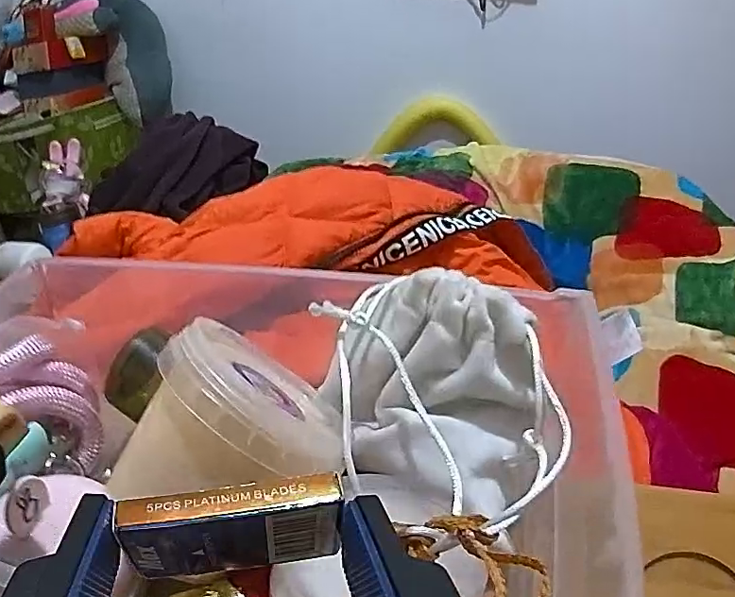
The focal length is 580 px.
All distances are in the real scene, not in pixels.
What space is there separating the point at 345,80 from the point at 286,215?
4.752ft

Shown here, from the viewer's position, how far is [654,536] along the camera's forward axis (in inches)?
8.28

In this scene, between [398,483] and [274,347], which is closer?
[398,483]

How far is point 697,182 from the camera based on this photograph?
1.56 m

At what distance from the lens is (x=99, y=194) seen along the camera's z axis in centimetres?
99.3

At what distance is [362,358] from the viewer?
7.73 inches

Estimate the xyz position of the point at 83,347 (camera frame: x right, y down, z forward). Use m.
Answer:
(-0.121, 0.020, 0.229)

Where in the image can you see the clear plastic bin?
(609, 402)

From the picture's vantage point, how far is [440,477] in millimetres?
178

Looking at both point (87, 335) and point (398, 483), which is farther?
point (87, 335)

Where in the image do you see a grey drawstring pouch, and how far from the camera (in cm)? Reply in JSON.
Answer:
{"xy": [435, 365], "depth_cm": 18.8}

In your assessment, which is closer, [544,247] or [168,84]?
[544,247]

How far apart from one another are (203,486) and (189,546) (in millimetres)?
47

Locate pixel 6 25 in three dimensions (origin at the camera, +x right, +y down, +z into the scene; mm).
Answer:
(-1087, -934, 1477)

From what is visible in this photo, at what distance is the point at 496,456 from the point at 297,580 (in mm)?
76

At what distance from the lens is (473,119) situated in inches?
65.11

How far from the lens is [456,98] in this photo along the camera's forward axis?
5.414 ft

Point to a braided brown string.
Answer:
[487, 554]

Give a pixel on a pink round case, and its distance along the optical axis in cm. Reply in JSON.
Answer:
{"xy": [38, 511], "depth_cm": 15.3}

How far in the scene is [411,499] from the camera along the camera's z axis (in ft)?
0.57

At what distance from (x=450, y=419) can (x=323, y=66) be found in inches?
66.15
